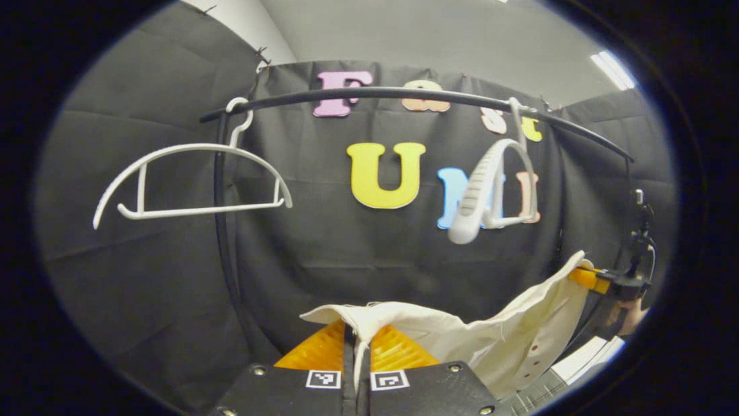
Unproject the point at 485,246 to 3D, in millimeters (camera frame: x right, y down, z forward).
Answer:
(524, 191, 858)

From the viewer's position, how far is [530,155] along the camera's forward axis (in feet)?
2.424

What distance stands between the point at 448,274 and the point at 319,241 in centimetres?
56.8

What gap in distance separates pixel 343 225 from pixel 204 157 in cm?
64.0

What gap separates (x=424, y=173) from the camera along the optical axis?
2.869 feet

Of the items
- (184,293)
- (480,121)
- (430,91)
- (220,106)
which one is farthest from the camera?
(480,121)

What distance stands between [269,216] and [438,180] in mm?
720

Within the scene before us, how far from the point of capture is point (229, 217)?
75.0 cm

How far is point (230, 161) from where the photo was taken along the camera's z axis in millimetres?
768

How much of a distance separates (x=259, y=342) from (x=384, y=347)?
1.028m

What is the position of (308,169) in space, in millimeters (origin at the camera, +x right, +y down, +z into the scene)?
(-247, -181, 845)

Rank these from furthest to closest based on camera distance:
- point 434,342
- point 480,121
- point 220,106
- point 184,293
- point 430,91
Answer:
point 480,121 → point 220,106 → point 184,293 → point 430,91 → point 434,342

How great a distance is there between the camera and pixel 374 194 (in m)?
0.849

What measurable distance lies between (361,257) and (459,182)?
1.800 feet

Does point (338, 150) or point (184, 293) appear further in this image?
point (338, 150)

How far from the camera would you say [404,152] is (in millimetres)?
863

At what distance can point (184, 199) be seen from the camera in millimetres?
537

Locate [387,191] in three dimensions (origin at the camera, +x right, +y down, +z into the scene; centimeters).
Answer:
(7.3, -7.4, 85.2)

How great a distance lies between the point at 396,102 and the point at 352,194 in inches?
21.10

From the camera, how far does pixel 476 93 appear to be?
0.814 metres

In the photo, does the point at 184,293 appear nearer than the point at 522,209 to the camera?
Yes

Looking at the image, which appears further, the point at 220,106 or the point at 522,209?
the point at 522,209

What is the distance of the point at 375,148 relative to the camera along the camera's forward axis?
34.28 inches
